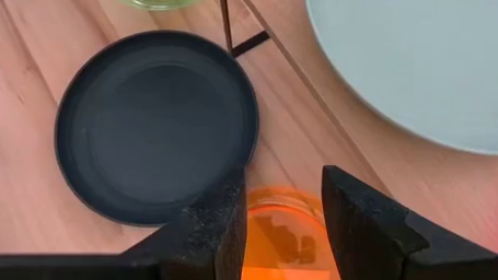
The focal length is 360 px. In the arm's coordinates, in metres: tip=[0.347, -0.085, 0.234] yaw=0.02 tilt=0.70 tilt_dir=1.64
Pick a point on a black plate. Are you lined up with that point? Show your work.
Black plate: pixel (155, 125)
Going straight down, the gripper lands at: (275, 223)
Offset right in the image ≈ -0.120 m
Offset up in the image ≈ 0.095 m
Image right, in the arm's axes = (cos(yaw), sin(yaw)) = (cos(0.02), sin(0.02)) = (1.000, 0.020)
Image up, in the arm's axes = (-sin(yaw), cos(yaw)) = (-0.020, 1.000)
Move = offset right * image right + offset up * image up = -0.120 * (1.000, 0.020) + 0.095 * (-0.020, 1.000) = (-0.122, 0.093) m
New position = tip + move = (0.347, -0.085) + (-0.122, 0.093) = (0.225, 0.008) m
Length of the move = sqrt((-0.122)^2 + 0.093^2) = 0.153 m
Lined up (within 0.02 m)? 0.153 >= 0.02, so no
